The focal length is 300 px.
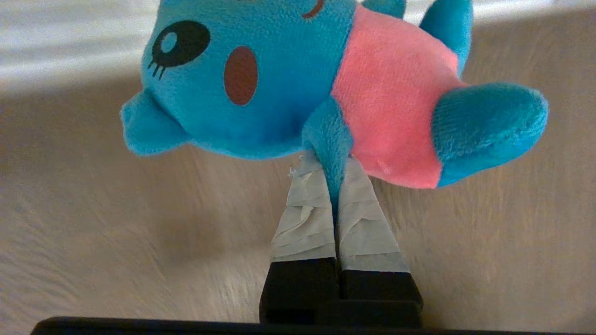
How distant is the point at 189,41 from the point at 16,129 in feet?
1.599

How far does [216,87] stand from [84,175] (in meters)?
0.474

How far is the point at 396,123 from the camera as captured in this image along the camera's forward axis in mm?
113

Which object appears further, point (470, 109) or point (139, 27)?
point (139, 27)

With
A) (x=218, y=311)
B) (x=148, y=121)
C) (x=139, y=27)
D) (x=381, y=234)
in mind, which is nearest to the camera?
(x=381, y=234)

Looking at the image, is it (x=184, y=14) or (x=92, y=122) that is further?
(x=92, y=122)

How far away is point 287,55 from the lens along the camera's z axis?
0.115 metres

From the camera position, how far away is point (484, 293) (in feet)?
2.628

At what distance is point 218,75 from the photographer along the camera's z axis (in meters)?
0.116

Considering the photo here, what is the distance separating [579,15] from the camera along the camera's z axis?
71.9cm

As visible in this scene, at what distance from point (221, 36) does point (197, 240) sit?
49.3 cm

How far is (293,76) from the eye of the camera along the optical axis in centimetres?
11.6

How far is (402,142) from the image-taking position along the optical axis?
0.114 meters

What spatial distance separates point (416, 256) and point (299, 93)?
2.276 ft

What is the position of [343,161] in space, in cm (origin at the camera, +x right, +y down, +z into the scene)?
(1.7, -0.3, 11.1)

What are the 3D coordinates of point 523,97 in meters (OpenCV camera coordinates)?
(0.071, -0.022, 0.095)

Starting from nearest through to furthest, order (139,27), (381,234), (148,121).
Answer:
(381,234)
(148,121)
(139,27)

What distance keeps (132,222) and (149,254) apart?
6.3cm

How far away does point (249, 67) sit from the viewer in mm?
115

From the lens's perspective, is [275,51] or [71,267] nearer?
[275,51]

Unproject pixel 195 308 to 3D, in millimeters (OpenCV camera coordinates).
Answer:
(-185, 259, 571)

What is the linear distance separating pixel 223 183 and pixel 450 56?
1.537 feet

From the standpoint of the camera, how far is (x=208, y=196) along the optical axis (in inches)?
21.46
